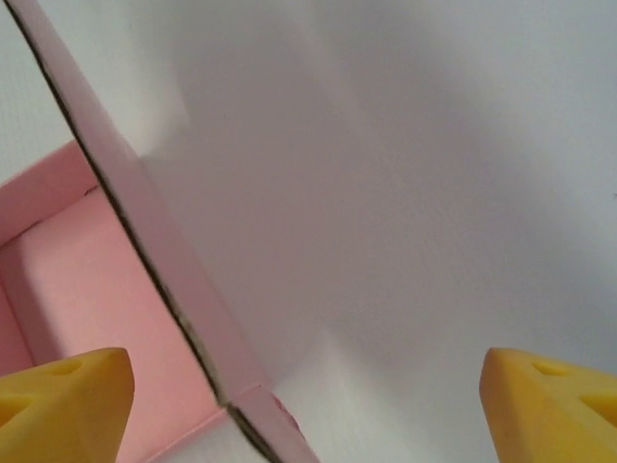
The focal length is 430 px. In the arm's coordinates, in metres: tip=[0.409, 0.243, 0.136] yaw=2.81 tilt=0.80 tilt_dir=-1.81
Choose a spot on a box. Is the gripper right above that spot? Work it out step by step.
Box: pixel (77, 264)
Going straight down, the gripper lands at: (333, 361)
Offset right in the image ≈ -0.138 m
Offset up in the image ≈ 0.050 m
Image right, in the arm's axes = (cos(yaw), sin(yaw)) = (cos(2.81), sin(2.81)) = (-0.946, 0.326)
Image up, in the arm's axes = (-sin(yaw), cos(yaw)) = (-0.326, -0.946)
Move = offset right × image right + offset up × image up = -0.138 × (-0.946, 0.326) + 0.050 × (-0.326, -0.946) = (0.114, -0.092) m
Goal = tip + move = (0.409, 0.243) + (0.114, -0.092) = (0.523, 0.151) m
Length of the move = √(0.114² + (-0.092)²) = 0.146 m
Lined up (within 0.02 m)? 0.146 ≥ 0.02, so no
